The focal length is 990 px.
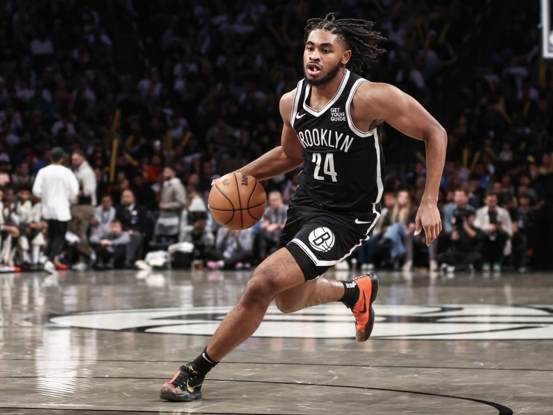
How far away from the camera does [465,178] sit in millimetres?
17116

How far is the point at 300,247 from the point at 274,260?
0.16 meters

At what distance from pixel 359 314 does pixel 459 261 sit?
32.6 ft

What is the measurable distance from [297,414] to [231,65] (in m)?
17.1

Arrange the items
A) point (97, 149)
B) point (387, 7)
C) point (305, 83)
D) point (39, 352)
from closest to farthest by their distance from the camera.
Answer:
point (305, 83)
point (39, 352)
point (97, 149)
point (387, 7)

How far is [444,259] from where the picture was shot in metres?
15.2

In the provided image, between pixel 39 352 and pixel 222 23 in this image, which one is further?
pixel 222 23

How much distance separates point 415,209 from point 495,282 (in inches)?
122

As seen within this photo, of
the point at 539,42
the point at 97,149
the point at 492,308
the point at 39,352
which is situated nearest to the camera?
the point at 39,352

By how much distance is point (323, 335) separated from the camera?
6.96 metres

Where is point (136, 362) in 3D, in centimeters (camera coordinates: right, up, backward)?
(-78, -87, -557)

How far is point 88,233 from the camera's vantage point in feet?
53.5

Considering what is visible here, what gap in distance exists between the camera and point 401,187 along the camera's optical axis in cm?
1764

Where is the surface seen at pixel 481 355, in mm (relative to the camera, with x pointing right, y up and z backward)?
(1220, -879, -5928)

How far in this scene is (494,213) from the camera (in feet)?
49.8

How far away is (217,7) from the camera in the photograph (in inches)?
861

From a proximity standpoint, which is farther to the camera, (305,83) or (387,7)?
(387,7)

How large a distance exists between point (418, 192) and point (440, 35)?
226 inches

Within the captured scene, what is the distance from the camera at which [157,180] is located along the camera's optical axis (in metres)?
17.9

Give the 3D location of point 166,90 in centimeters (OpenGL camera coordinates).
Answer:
(-226, 239, -2037)

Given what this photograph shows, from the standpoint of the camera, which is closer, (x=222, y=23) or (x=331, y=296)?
(x=331, y=296)

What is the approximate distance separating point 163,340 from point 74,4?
16581 mm

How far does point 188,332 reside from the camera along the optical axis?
6.99 metres
